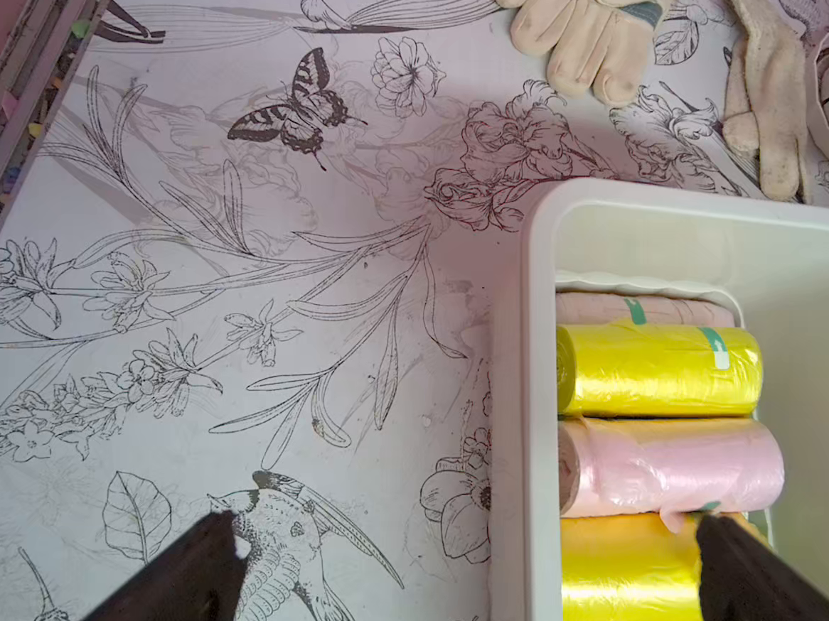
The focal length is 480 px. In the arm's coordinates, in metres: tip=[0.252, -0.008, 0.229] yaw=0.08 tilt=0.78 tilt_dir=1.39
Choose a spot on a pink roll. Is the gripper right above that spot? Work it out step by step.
Pink roll: at (671, 469)
Where the gripper would land: (385, 458)
Gap right in the image ≈ 0.137 m
Gap up in the image ≈ -0.002 m
Image right, in the arm's axes = (cos(yaw), sin(yaw)) = (cos(0.08), sin(0.08)) = (0.997, 0.080)
Image up, in the arm's axes = (-sin(yaw), cos(yaw)) = (-0.080, 0.997)
Move = gap right × image right + gap up × image up = 0.137 × (0.997, 0.080) + (-0.002) × (-0.080, 0.997) = (0.137, 0.009) m
New position = tip + move = (0.252, -0.008) + (0.137, 0.009) = (0.389, 0.001) m
Length of the move = √(0.137² + 0.009²) = 0.137 m
Lined up (within 0.02 m)? 0.137 ≥ 0.02, so no
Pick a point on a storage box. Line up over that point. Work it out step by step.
Storage box: at (813, 273)
Where the gripper would land: (385, 458)
Gap right in the image ≈ 0.232 m
Gap up in the image ≈ 0.097 m
Image right, in the arm's axes = (cos(yaw), sin(yaw)) = (cos(0.08), sin(0.08)) = (0.997, 0.080)
Image up, in the arm's axes = (-sin(yaw), cos(yaw)) = (-0.080, 0.997)
Move = gap right × image right + gap up × image up = 0.232 × (0.997, 0.080) + 0.097 × (-0.080, 0.997) = (0.224, 0.115) m
New position = tip + move = (0.252, -0.008) + (0.224, 0.115) = (0.476, 0.107) m
Length of the move = √(0.224² + 0.115²) = 0.252 m
Already lined up (within 0.02 m)? 0.252 ≥ 0.02, so no
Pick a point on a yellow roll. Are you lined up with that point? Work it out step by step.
Yellow roll: at (628, 371)
Where the gripper would land: (385, 458)
Gap right in the image ≈ 0.121 m
Gap up in the image ≈ 0.044 m
Image right, in the arm's axes = (cos(yaw), sin(yaw)) = (cos(0.08), sin(0.08)) = (0.997, 0.080)
Image up, in the arm's axes = (-sin(yaw), cos(yaw)) = (-0.080, 0.997)
Move = gap right × image right + gap up × image up = 0.121 × (0.997, 0.080) + 0.044 × (-0.080, 0.997) = (0.117, 0.054) m
New position = tip + move = (0.252, -0.008) + (0.117, 0.054) = (0.369, 0.046) m
Length of the move = √(0.117² + 0.054²) = 0.129 m
Lined up (within 0.02 m)? 0.129 ≥ 0.02, so no
